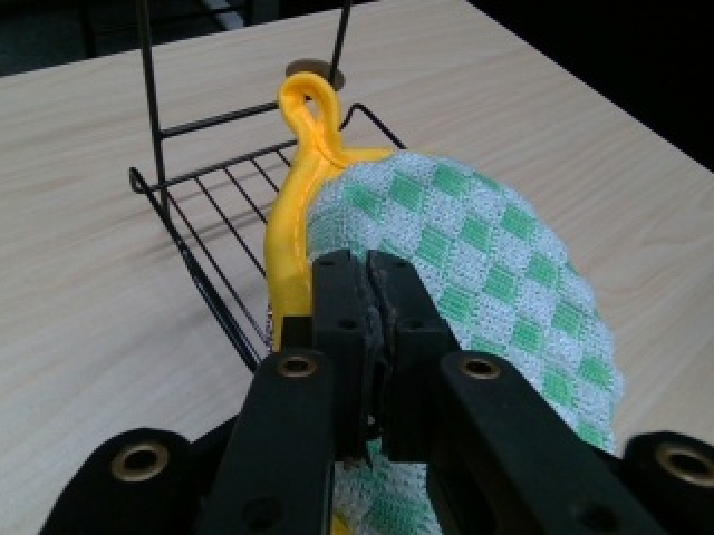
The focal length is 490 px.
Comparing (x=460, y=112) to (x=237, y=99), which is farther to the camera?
(x=460, y=112)

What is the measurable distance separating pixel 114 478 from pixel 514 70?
0.496 meters

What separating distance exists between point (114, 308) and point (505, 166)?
29.0cm

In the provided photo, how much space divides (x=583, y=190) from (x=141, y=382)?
0.334 m

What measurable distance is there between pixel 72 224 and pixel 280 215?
183 mm

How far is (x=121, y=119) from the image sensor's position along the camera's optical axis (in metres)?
0.317

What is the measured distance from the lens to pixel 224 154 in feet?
1.042

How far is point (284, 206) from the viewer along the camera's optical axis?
0.143 meters

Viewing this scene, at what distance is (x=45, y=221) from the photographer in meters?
0.257

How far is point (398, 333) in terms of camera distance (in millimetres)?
83

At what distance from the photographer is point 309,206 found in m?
0.148

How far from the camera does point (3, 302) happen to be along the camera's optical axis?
22.5 centimetres

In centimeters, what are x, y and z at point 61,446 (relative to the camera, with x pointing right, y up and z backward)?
(-12.6, -7.7, -19.6)

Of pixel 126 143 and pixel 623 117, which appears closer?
pixel 126 143

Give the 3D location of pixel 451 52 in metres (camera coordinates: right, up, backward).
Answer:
(0.088, 0.202, -0.462)

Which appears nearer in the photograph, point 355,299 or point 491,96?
point 355,299

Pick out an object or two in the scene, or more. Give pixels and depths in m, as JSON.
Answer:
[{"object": "checked cloth", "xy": [491, 261], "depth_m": 0.157}]

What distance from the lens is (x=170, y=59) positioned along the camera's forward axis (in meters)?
0.366
